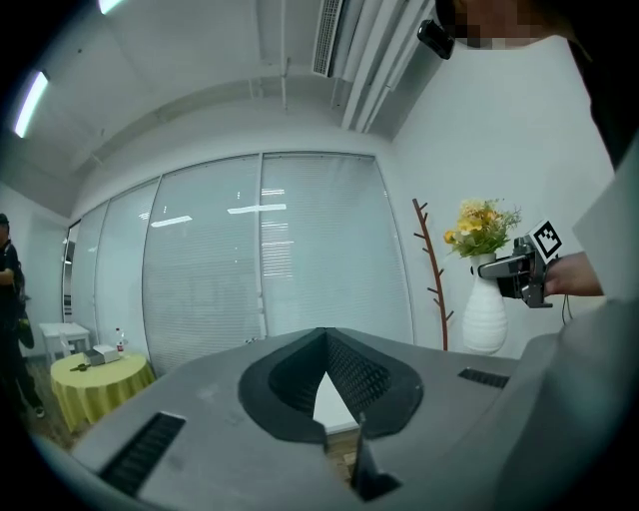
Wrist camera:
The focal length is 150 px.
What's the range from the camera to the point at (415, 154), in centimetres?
98.6 cm.
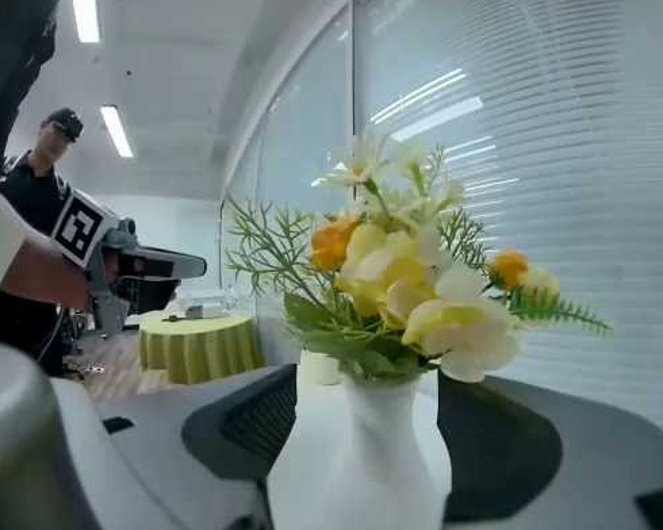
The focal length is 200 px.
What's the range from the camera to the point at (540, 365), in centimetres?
19.0 cm.
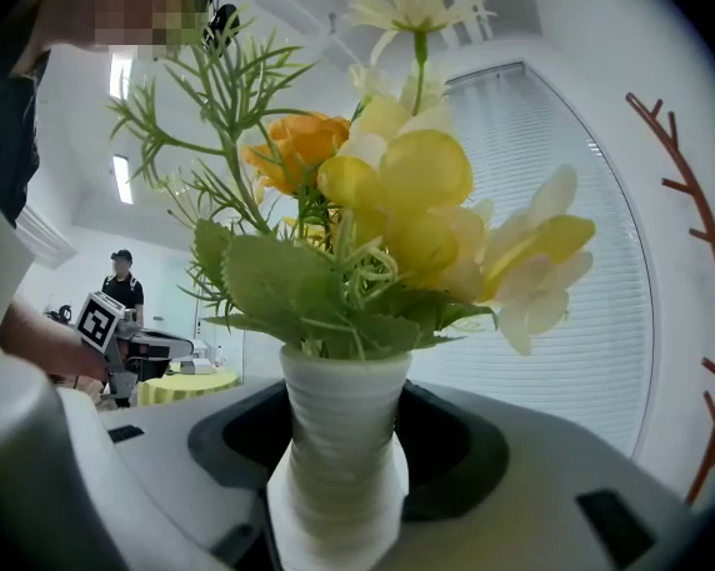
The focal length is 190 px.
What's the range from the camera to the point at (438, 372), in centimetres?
51.7 cm.
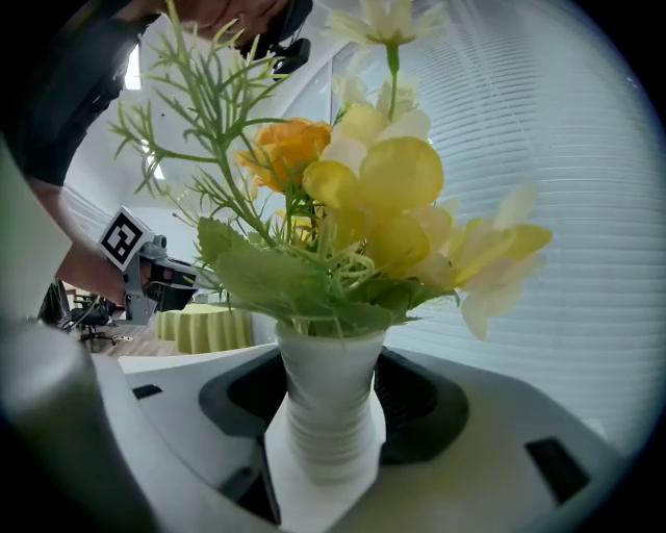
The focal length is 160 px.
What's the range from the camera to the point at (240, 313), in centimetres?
111.1 cm.
